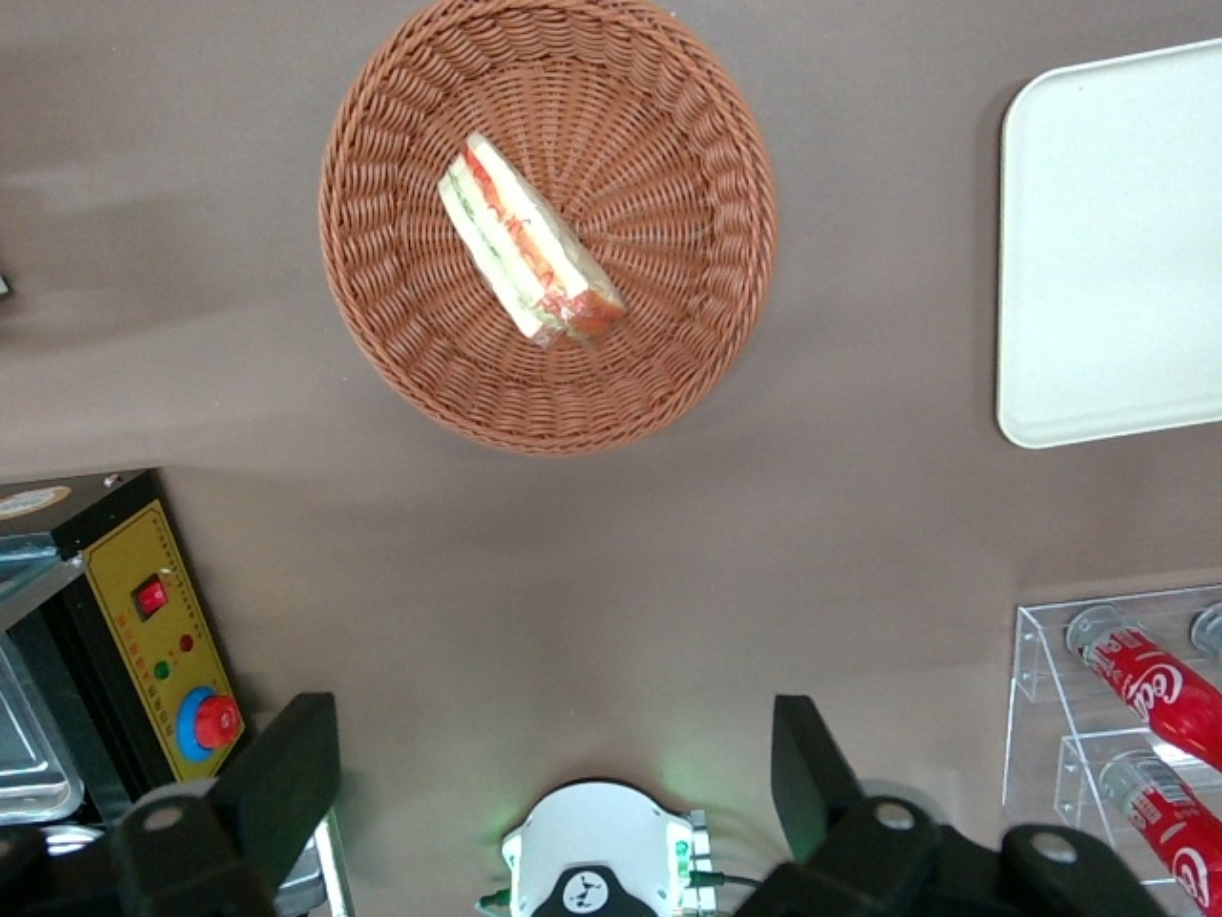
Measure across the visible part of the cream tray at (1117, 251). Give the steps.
True span ≈ 26.7 cm
Opposite edges: (1109, 60), (1109, 438)
Apparent span = 438 - 60 = 378 px
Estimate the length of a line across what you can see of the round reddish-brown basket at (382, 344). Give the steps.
True span ≈ 29.0 cm
Opposite edges: (319, 227), (774, 227)
Apparent span = 774 - 319 = 455 px
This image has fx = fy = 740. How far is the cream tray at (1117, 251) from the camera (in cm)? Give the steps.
Distance from the camera = focal length · true span / apparent span = 740 · 26.7 / 378 = 52.3 cm
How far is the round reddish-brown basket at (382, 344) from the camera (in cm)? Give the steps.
Distance from the camera = focal length · true span / apparent span = 740 · 29.0 / 455 = 47.2 cm
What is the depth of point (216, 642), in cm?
65.6
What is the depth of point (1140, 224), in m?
0.518
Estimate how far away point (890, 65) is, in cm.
48.4
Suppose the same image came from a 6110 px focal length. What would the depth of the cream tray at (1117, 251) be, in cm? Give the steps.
Distance from the camera = focal length · true span / apparent span = 6110 · 26.7 / 378 = 431.6 cm
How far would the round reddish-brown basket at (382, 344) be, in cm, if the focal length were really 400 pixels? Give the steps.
Distance from the camera = focal length · true span / apparent span = 400 · 29.0 / 455 = 25.5 cm
